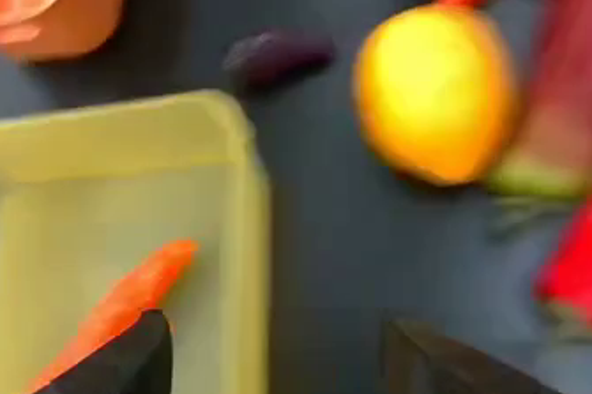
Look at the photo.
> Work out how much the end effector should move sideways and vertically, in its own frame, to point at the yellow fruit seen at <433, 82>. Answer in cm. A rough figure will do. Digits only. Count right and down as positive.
[7, -4]
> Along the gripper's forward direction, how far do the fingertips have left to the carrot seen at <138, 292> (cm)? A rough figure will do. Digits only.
16
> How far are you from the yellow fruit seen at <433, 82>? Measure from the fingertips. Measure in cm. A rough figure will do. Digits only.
16
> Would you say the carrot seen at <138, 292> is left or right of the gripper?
left
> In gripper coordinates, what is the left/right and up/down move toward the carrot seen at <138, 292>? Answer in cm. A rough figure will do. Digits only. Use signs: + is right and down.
[-5, 7]
